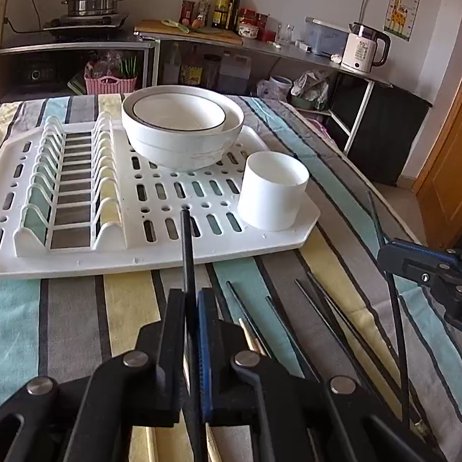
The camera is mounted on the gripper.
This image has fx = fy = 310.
I need the white drying rack located at (73,259) at the white cup. Do I move it left or right in the picture?
1. right 2. left
1
Quick one: in the image, is the kettle right of the white cup or left of it?
1. right 2. left
1
From what you can see, is the white cup narrow enough to fit between fingers opened to 0.1 m?
1. Yes 2. No
1
In the image, is the white drying rack located at (73,259) up or down from the kettle?
1. down 2. up
1
does moving the white drying rack located at (73,259) to the kettle mean bringing it closer to the camera or farther from the camera?
1. farther 2. closer
1
Relative to the photo, should the white cup be pushed down or up so it arrives at the kettle?
1. down 2. up
2
